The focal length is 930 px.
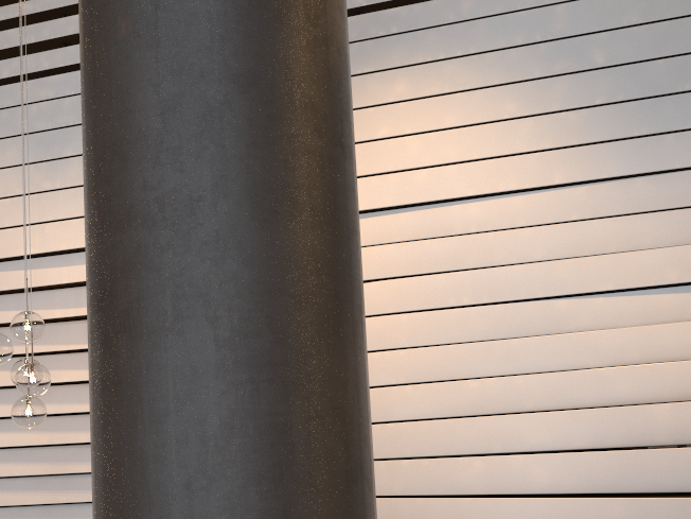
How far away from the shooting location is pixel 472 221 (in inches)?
185

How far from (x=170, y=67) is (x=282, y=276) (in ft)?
0.95

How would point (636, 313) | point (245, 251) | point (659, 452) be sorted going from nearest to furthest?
1. point (245, 251)
2. point (659, 452)
3. point (636, 313)

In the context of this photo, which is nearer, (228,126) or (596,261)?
(228,126)

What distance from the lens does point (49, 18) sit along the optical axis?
5680mm

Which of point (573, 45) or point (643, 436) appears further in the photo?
point (573, 45)

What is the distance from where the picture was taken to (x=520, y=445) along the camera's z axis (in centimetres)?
414

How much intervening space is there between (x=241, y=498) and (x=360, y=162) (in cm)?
391

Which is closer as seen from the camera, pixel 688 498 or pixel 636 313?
pixel 688 498

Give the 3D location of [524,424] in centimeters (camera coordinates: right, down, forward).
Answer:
(79, 73, 415)

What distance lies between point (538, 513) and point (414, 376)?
99 centimetres

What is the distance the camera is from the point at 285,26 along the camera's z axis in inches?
47.0

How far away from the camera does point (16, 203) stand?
212 inches

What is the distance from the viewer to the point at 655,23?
462 cm

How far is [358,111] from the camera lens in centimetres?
493

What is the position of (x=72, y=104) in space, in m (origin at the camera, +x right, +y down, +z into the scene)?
(-1.57, -0.88, 5.41)

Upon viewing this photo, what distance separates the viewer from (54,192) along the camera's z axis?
5335 mm

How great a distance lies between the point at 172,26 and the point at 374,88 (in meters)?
3.83

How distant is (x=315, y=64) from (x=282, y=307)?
32cm

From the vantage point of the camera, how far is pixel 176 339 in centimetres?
108

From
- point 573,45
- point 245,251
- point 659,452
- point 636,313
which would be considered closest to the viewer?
point 245,251

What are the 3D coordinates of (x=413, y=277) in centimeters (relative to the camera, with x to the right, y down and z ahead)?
(34, 9, 469)

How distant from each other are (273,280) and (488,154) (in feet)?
12.2
